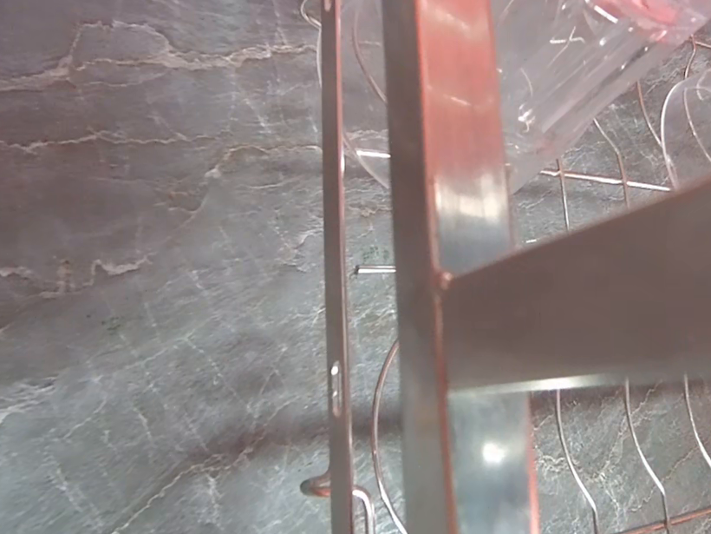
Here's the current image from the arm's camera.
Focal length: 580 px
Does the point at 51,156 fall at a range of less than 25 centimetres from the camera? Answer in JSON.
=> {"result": true}
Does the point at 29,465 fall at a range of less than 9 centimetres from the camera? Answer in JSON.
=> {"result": false}
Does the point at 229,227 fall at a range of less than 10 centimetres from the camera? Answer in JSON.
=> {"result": false}
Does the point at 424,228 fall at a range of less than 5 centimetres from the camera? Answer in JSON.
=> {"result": false}
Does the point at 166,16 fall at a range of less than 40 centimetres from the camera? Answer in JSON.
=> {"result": true}
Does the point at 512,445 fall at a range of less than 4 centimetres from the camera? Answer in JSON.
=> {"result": false}
